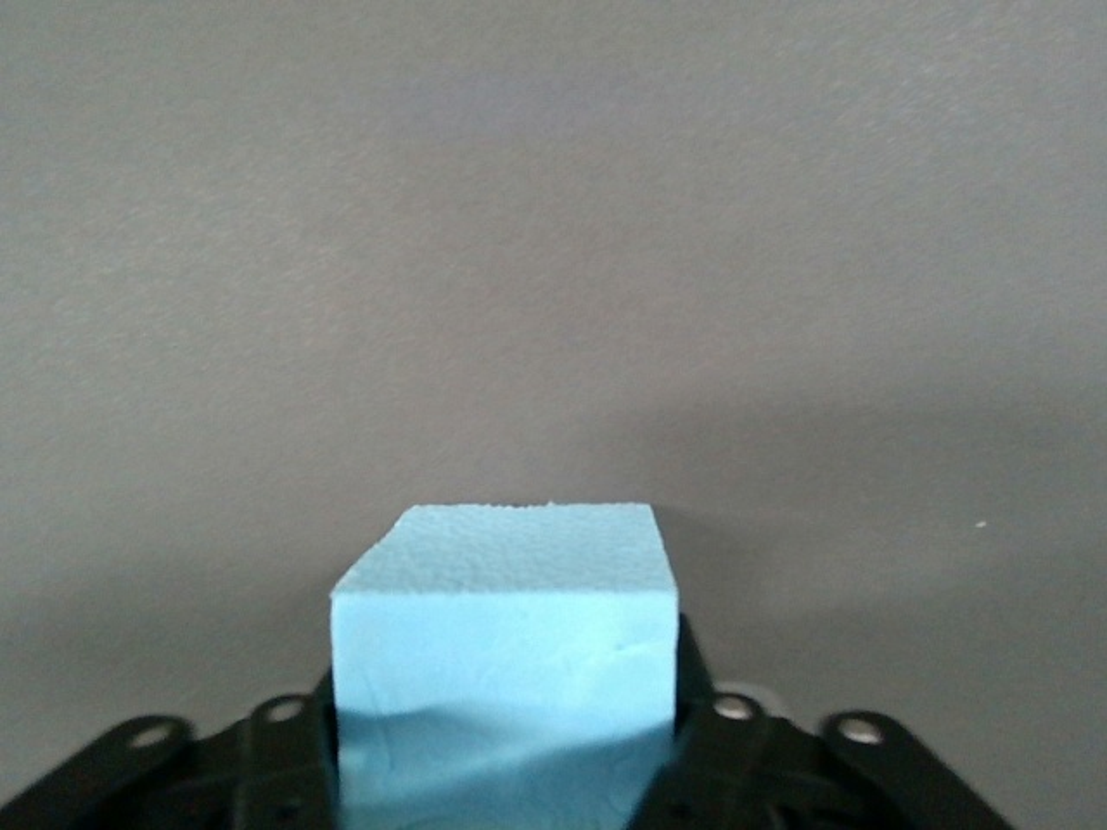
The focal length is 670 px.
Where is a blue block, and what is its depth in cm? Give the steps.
Position in the image: (505, 635)
Edge pixels: (334, 667), (675, 667)
Span in the image = 675 − 334 = 341 px
True span ≈ 5.8 cm
Distance from the camera = focal length × true span / span in the image = 670 × 5.8 / 341 = 11.4 cm
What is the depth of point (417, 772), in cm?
11.5
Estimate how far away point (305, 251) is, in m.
0.156
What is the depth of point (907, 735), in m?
0.103
